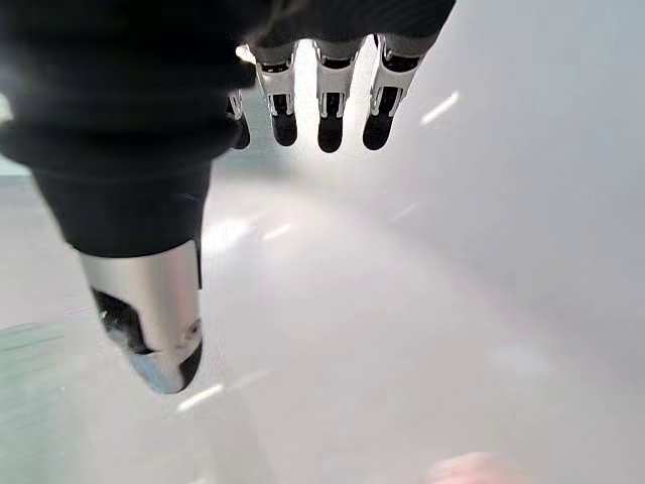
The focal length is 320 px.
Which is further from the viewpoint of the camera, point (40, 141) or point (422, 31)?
point (422, 31)

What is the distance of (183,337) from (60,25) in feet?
0.224

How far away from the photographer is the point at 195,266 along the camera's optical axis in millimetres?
70

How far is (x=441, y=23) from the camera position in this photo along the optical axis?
96 millimetres

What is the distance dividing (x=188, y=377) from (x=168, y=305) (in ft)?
0.159

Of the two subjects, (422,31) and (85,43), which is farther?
(422,31)

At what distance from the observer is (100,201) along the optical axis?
0.051 m

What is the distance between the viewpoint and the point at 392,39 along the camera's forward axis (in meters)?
0.108

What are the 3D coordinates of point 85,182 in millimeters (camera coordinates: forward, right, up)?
(49, -34, 12)

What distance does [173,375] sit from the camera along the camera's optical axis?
4.01 inches

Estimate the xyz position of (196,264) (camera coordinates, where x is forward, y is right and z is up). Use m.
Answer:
(0.070, -0.024, -0.002)

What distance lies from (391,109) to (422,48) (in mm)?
43

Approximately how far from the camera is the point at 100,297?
0.233ft

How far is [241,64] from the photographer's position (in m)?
0.059

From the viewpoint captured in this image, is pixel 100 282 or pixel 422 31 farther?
pixel 422 31

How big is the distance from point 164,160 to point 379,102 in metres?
0.130

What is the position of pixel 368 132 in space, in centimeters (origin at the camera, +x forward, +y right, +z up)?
(16.9, 3.3, 6.6)

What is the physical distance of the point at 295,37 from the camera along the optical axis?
0.085 meters

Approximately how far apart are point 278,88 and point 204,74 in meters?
0.130

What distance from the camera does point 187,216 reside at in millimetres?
58

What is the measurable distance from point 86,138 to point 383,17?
0.083 metres
